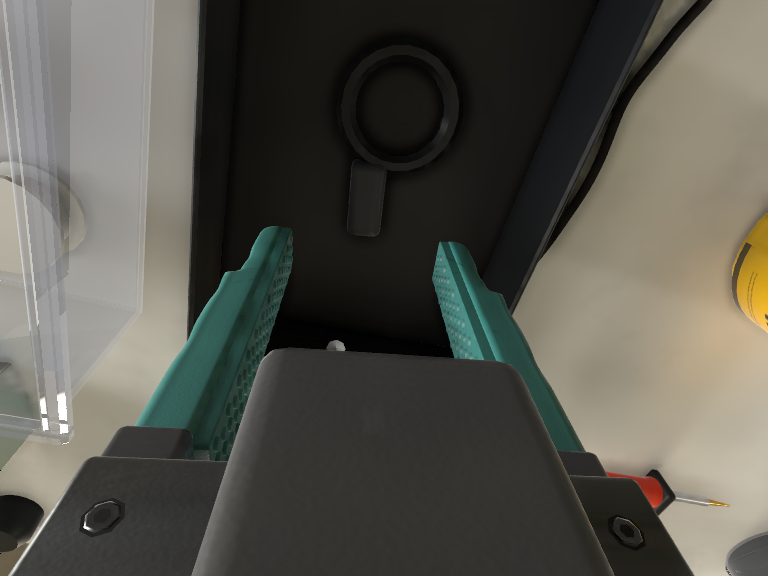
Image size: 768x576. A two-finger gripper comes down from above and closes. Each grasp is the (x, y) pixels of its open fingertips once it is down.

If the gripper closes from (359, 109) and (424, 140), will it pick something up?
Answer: No

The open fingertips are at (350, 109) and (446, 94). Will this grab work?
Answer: No

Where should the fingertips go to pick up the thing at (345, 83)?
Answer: [[318, 148], [480, 138]]

